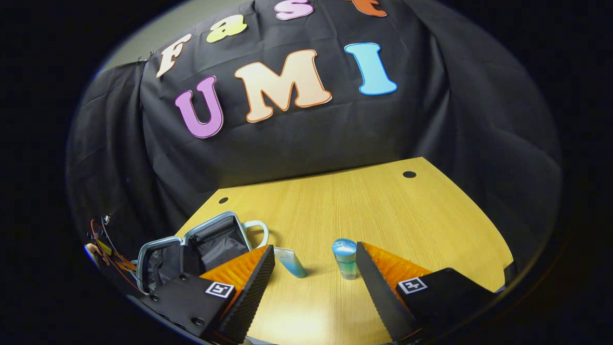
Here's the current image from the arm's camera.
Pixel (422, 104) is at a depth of 584 mm.
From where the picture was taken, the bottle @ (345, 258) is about 218 mm away.
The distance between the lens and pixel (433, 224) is 329 mm.
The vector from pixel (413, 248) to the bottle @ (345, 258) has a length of 212 mm.
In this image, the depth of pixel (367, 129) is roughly 647 mm.
